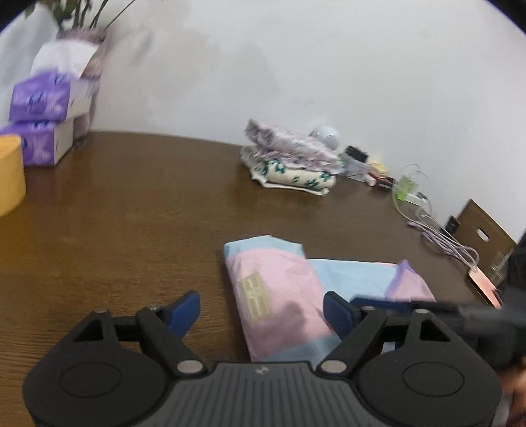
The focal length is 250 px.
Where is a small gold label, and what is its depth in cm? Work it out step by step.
Location: (252, 288)
Edge pixels: (245, 300), (266, 292)
Span in pixels = sqrt((266 - 245)**2 + (300 - 292)**2) = 22 px
True span ~ 1.8 cm
Depth = focal length * true span / span in pixels = 250 * 1.8 / 22 = 20.5 cm
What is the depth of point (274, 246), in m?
0.24
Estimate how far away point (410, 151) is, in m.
0.89
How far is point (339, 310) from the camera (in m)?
0.12
